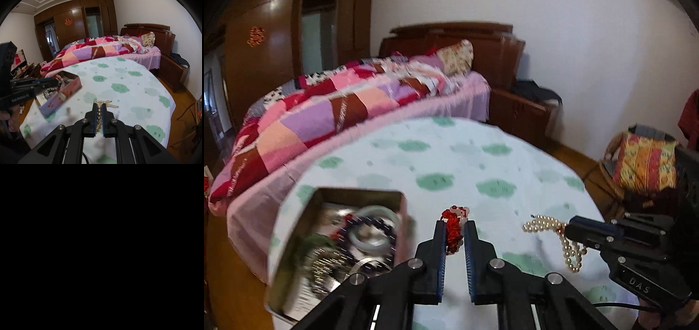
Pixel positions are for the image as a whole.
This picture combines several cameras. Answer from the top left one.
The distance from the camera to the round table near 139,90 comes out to 25.0 centimeters.
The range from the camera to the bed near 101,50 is 94.4 centimeters.
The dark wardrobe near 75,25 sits 234.3 centimeters from the camera.
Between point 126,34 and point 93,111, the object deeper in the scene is point 126,34.
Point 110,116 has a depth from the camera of 9.1 centimeters.
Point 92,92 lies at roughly 28.5 centimeters from the camera.
